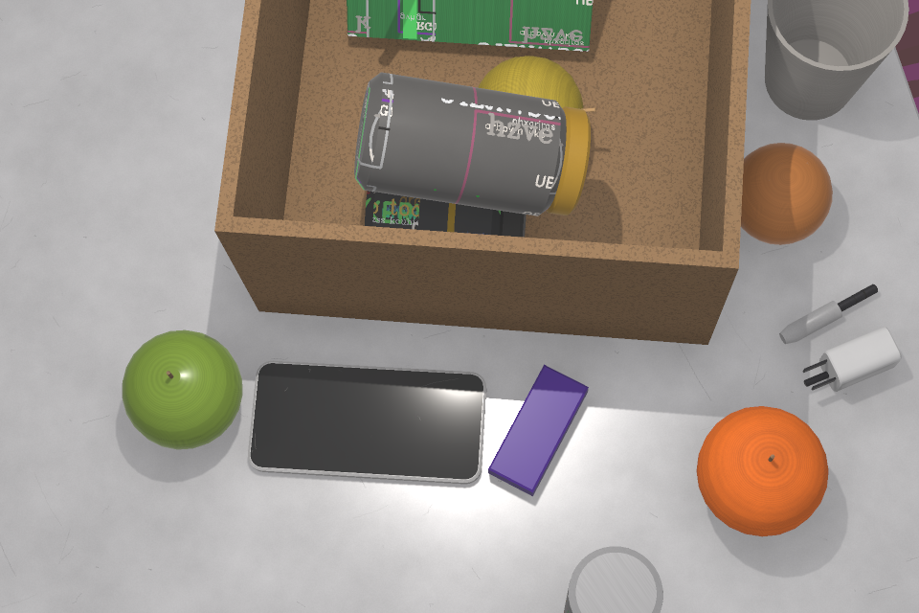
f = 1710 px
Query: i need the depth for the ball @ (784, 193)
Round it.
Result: By my estimate, the ball @ (784, 193) is 109 cm from the camera.
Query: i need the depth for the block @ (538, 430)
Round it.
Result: By my estimate, the block @ (538, 430) is 110 cm from the camera.
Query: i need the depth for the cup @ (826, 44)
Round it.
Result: By my estimate, the cup @ (826, 44) is 118 cm from the camera.
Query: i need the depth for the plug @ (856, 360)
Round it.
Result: By my estimate, the plug @ (856, 360) is 109 cm from the camera.
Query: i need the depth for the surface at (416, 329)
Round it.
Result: By my estimate, the surface at (416, 329) is 114 cm from the camera.
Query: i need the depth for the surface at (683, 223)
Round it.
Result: By my estimate, the surface at (683, 223) is 115 cm from the camera.
